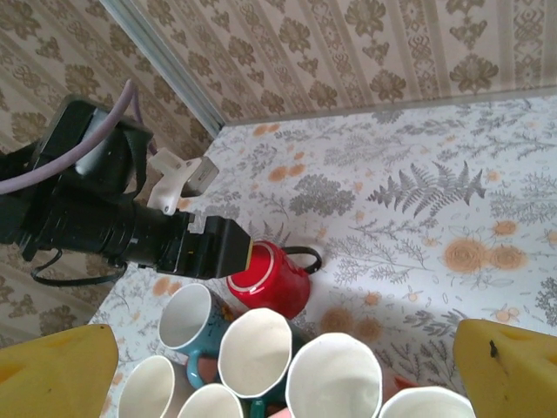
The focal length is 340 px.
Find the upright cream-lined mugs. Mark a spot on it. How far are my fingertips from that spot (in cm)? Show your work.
Where the fingertips would meet: pixel (285, 338), depth ≈ 9.3 cm
Upright cream-lined mugs: pixel (254, 353), depth ≈ 35.7 cm
Ahead = object depth - fingertip depth = 35.7 - 9.3 = 26.4 cm
Right of the fingertips ≈ -2.9 cm
Down from the fingertips ≈ 11.7 cm
Straight-line distance = √(ahead² + right² + down²) = √(26.4² + (-2.9)² + 11.7²) = 29.0 cm
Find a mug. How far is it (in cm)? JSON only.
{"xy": [271, 280], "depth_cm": 41.0}
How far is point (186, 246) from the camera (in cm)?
32.2
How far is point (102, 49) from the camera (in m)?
0.720
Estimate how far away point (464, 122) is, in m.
0.515
